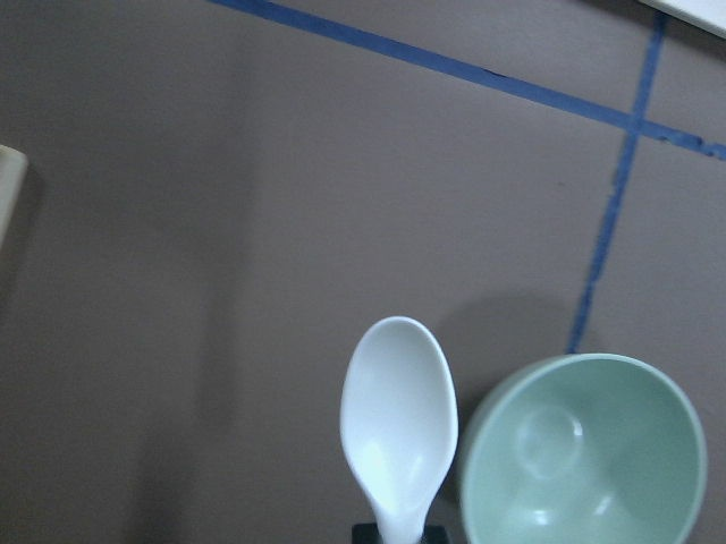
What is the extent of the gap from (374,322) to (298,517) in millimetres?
122

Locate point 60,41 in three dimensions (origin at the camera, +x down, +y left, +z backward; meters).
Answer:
(-0.126, 0.162, -0.282)

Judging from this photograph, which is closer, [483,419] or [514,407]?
[483,419]

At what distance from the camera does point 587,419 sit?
32.5 centimetres

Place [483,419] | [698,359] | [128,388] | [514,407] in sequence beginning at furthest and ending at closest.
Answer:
[698,359] > [514,407] > [128,388] > [483,419]

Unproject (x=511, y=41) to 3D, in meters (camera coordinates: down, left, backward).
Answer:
(-0.142, -0.089, -0.320)

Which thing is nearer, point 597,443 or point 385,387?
point 385,387

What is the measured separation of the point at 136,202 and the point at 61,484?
160mm

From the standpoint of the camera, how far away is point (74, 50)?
0.927ft

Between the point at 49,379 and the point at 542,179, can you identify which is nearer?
the point at 49,379

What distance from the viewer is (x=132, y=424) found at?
0.960 ft

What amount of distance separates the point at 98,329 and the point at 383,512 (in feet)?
0.693

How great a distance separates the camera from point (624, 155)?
1.095 ft

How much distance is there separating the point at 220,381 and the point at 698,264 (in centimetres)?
31.1

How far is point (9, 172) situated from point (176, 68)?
101 mm

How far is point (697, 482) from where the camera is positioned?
0.289 meters

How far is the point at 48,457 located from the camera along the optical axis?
286 millimetres

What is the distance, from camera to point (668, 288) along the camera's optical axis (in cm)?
34.2

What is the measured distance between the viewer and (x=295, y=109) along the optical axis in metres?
0.301

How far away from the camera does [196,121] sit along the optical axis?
29.3 cm

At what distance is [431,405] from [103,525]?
233 mm

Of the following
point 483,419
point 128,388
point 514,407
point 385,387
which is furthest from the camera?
point 514,407

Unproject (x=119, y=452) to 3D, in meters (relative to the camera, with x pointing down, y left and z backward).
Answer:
(0.099, 0.135, -0.292)
